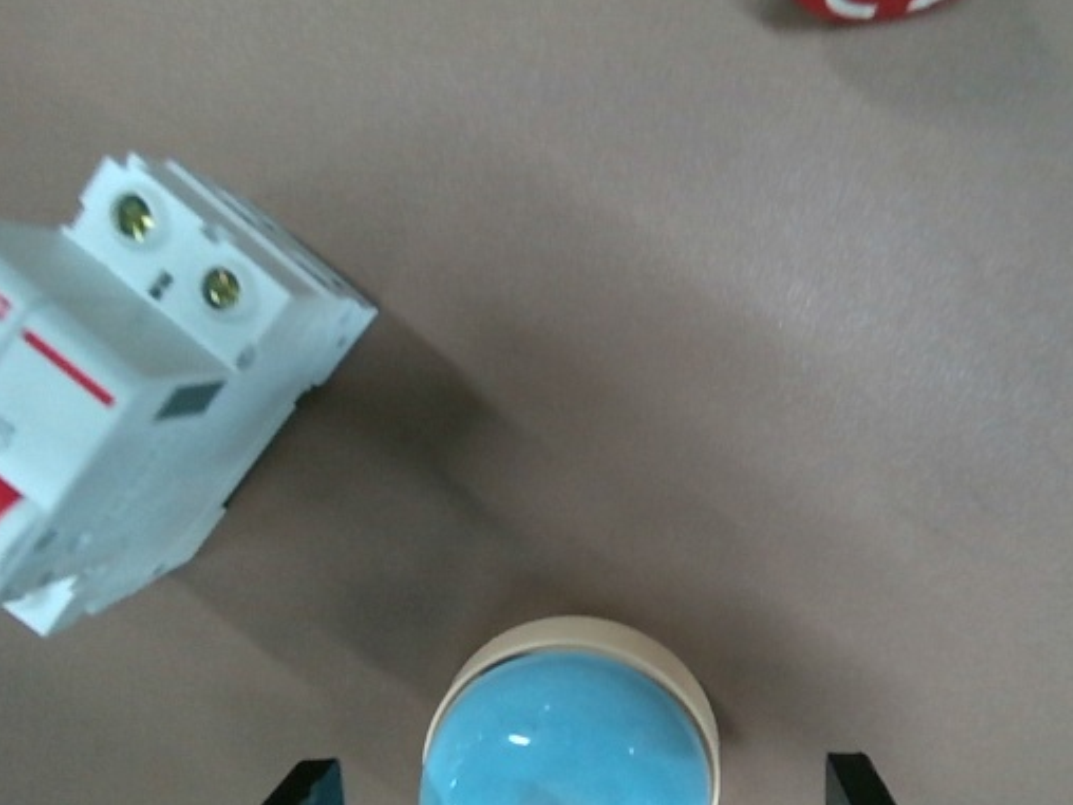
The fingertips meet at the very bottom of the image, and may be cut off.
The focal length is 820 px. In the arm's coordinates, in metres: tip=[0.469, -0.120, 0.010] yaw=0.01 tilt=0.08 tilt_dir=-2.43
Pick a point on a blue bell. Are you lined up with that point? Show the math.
Blue bell: at (567, 776)
Where the gripper would land: (584, 769)
Gap right in the image ≈ -0.001 m
Gap up in the image ≈ 0.009 m
Image right, in the arm's axes = (cos(yaw), sin(yaw)) = (cos(0.01), sin(0.01)) = (1.000, 0.010)
Image up, in the arm's axes = (-sin(yaw), cos(yaw)) = (-0.010, 1.000)
Move = gap right × image right + gap up × image up = -0.001 × (1.000, 0.010) + 0.009 × (-0.010, 1.000) = (-0.001, 0.009) m
Goal = tip + move = (0.469, -0.120) + (-0.001, 0.009) = (0.468, -0.111) m
Distance to move = √((-0.001)² + 0.009²) = 0.009 m
Lined up (within 0.02 m)? 0.009 < 0.02, so yes
